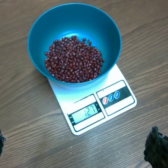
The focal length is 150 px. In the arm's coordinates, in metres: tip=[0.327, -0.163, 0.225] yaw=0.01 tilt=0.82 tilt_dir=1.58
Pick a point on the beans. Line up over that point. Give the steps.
Beans: pixel (75, 58)
Where the gripper would land: (75, 140)
Offset right in the image ≈ -0.001 m
Offset up in the image ≈ 0.156 m
Image right, in the arm's axes = (cos(yaw), sin(yaw)) = (cos(0.01), sin(0.01)) = (1.000, 0.010)
Image up, in the arm's axes = (-sin(yaw), cos(yaw)) = (-0.010, 1.000)
Move = offset right * image right + offset up * image up = -0.001 * (1.000, 0.010) + 0.156 * (-0.010, 1.000) = (-0.003, 0.156) m
Goal = tip + move = (0.327, -0.163) + (-0.003, 0.156) = (0.324, -0.007) m
Distance to move = sqrt((-0.003)^2 + 0.156^2) = 0.156 m
Lined up before the move (within 0.02 m)? 0.156 >= 0.02, so no
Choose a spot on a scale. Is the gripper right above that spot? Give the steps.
Scale: pixel (63, 98)
Where the gripper would land: (75, 140)
Offset right in the image ≈ -0.027 m
Offset up in the image ≈ 0.083 m
Image right, in the arm's axes = (cos(yaw), sin(yaw)) = (cos(0.01), sin(0.01)) = (1.000, 0.010)
Image up, in the arm's axes = (-sin(yaw), cos(yaw)) = (-0.010, 1.000)
Move = offset right * image right + offset up * image up = -0.027 * (1.000, 0.010) + 0.083 * (-0.010, 1.000) = (-0.028, 0.083) m
Goal = tip + move = (0.327, -0.163) + (-0.028, 0.083) = (0.299, -0.080) m
Distance to move = sqrt((-0.028)^2 + 0.083^2) = 0.088 m
Lined up (within 0.02 m)? 0.088 >= 0.02, so no
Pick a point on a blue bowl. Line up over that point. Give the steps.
Blue bowl: pixel (66, 21)
Where the gripper would land: (75, 140)
Offset right in the image ≈ -0.022 m
Offset up in the image ≈ 0.239 m
Image right, in the arm's axes = (cos(yaw), sin(yaw)) = (cos(0.01), sin(0.01)) = (1.000, 0.010)
Image up, in the arm's axes = (-sin(yaw), cos(yaw)) = (-0.010, 1.000)
Move = offset right * image right + offset up * image up = -0.022 * (1.000, 0.010) + 0.239 * (-0.010, 1.000) = (-0.024, 0.239) m
Goal = tip + move = (0.327, -0.163) + (-0.024, 0.239) = (0.303, 0.076) m
Distance to move = sqrt((-0.024)^2 + 0.239^2) = 0.240 m
Lined up before the move (within 0.02 m)? 0.240 >= 0.02, so no
